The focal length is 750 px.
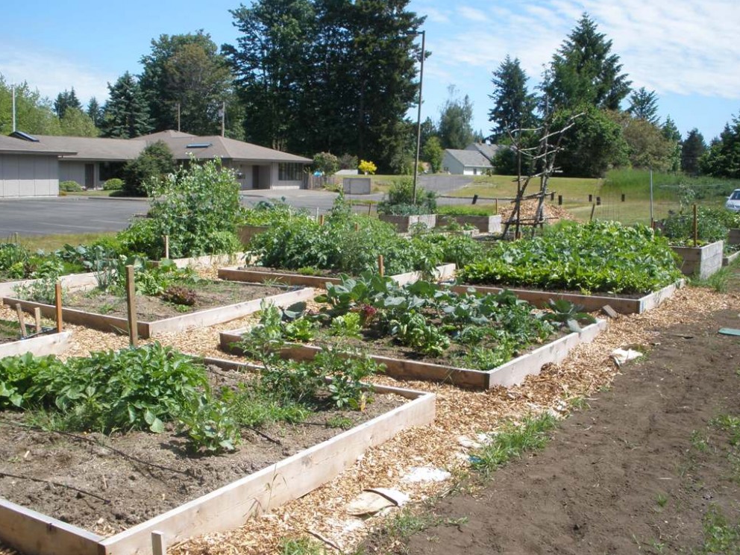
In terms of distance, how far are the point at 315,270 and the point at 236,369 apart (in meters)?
5.90

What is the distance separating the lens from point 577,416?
6.39 m

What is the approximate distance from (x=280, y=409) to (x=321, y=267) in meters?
7.71

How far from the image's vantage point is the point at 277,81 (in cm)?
7002

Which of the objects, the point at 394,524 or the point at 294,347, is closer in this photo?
the point at 394,524

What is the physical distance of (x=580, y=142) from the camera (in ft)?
173

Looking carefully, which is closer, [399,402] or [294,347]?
[399,402]

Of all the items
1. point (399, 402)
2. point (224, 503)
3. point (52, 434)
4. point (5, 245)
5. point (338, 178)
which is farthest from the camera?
point (338, 178)

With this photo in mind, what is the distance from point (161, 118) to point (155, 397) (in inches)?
3042

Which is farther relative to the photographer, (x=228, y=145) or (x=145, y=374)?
(x=228, y=145)

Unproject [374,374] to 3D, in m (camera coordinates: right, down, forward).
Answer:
(0.04, 0.94, 7.22)

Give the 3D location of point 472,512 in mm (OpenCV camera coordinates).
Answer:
(611, 1402, 4440)

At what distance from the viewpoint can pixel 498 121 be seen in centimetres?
7870

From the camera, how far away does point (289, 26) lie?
6959 cm

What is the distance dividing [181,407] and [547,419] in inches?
115

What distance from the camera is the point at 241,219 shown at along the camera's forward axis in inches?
672

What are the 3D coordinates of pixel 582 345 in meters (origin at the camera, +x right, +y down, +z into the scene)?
(2.48, 0.79, 8.70)

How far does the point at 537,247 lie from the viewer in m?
13.2

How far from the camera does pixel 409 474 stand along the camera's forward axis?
5.06 m

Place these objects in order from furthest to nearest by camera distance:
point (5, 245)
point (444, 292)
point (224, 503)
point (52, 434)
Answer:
point (5, 245), point (444, 292), point (52, 434), point (224, 503)

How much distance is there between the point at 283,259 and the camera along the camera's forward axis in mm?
13547

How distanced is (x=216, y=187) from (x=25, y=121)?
6433 centimetres

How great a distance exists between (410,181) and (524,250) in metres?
15.3
